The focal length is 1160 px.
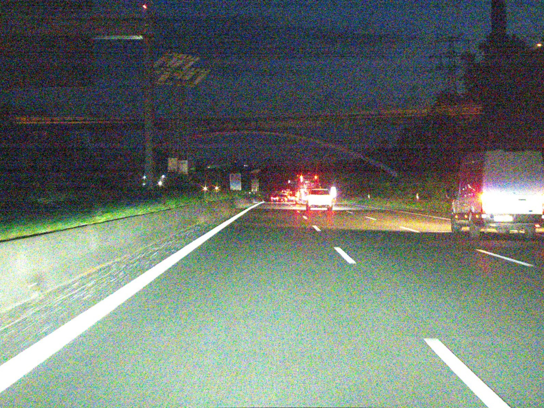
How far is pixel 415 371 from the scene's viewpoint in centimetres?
952

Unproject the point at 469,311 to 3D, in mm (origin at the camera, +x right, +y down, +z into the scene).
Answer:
(2424, 1309, 14267)

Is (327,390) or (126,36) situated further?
(126,36)

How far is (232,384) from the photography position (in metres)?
8.92

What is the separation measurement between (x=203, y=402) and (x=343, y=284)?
10011 mm

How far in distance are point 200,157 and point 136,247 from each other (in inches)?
1249

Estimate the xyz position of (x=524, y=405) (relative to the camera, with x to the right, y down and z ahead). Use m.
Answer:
(1.77, 1.41, 8.14)

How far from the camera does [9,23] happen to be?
41966 millimetres

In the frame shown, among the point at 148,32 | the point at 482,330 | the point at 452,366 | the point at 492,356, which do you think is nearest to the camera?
the point at 452,366

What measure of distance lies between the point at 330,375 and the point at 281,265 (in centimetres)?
1288

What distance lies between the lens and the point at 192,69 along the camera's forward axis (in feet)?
170

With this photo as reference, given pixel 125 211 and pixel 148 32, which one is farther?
pixel 148 32

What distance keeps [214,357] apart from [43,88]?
113 ft

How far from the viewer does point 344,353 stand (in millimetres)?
10470

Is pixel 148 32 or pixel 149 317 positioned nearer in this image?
pixel 149 317

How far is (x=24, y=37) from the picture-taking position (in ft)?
140

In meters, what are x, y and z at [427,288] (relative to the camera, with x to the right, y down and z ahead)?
(2.33, 1.25, 17.38)

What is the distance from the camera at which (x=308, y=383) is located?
29.5ft

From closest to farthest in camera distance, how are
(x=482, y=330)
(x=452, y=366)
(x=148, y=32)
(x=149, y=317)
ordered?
(x=452, y=366) → (x=482, y=330) → (x=149, y=317) → (x=148, y=32)

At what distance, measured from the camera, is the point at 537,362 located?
401 inches

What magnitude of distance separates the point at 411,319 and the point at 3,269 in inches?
195

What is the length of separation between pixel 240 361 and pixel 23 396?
2.25 metres

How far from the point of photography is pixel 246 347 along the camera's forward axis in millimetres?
11052
